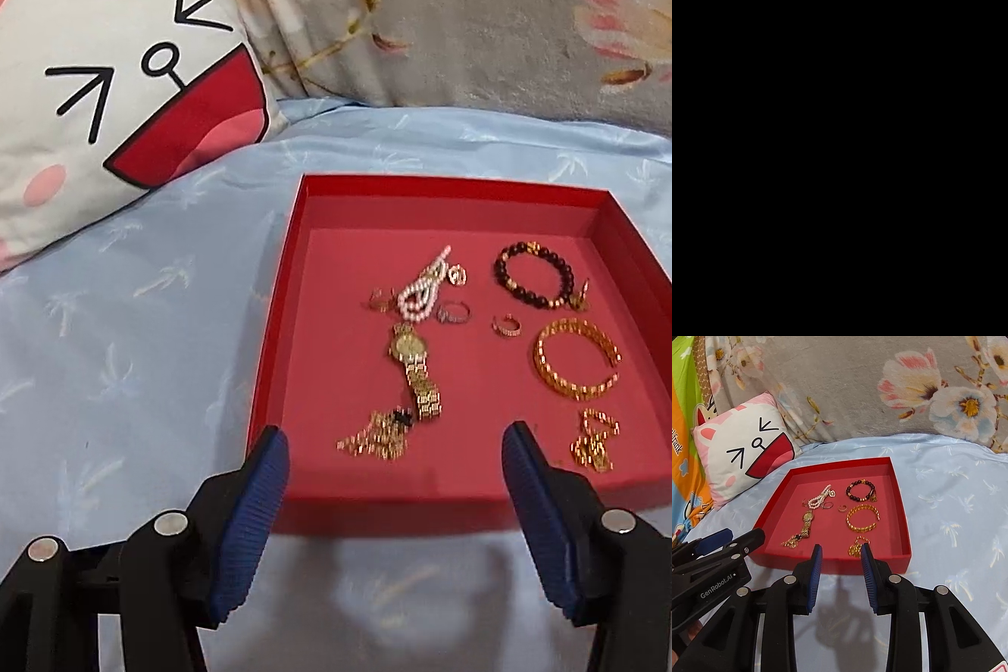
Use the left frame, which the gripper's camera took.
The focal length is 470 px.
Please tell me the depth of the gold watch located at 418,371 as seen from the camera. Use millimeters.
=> 258
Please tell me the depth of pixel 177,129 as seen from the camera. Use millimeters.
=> 375
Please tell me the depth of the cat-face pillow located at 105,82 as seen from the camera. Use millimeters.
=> 316
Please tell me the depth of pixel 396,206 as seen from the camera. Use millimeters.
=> 339
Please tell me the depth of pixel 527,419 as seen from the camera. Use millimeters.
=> 238
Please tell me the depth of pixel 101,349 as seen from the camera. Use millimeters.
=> 281
